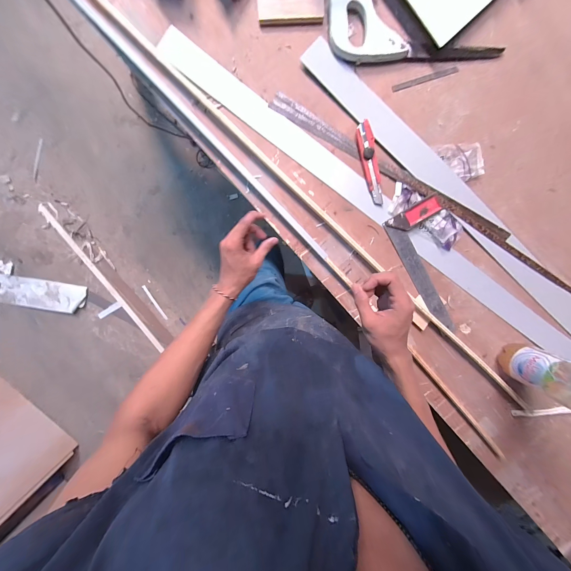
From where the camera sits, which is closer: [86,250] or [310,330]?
[310,330]

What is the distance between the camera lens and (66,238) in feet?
4.38

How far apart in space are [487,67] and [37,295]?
6.663ft

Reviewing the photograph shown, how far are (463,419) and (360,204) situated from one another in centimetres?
58.9

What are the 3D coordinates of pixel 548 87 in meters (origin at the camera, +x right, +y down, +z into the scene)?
(0.532, -0.401, 0.497)

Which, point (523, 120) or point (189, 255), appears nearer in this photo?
point (523, 120)

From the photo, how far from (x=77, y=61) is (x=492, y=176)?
1.81 meters

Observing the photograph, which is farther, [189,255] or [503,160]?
[189,255]

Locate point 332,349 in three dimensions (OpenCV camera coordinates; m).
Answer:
(0.074, 0.102, 0.390)

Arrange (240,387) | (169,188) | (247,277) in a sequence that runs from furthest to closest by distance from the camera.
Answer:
(169,188), (247,277), (240,387)

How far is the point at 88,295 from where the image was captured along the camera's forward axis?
4.464 ft

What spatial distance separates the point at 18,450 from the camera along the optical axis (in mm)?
1377

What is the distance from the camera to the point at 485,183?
53.7cm

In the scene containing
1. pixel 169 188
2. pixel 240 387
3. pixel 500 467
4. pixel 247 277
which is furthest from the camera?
pixel 169 188

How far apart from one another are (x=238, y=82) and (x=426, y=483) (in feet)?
2.18

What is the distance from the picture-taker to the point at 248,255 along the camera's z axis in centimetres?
42.1

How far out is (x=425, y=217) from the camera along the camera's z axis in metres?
0.53

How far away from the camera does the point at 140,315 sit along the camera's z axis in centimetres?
138.8

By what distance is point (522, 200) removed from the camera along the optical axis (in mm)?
555

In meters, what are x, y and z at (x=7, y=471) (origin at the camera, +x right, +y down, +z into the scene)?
(-1.499, 0.999, 1.322)

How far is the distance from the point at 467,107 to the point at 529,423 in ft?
2.49

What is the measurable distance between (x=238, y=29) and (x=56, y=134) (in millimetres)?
1385

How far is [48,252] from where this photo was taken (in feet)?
4.37
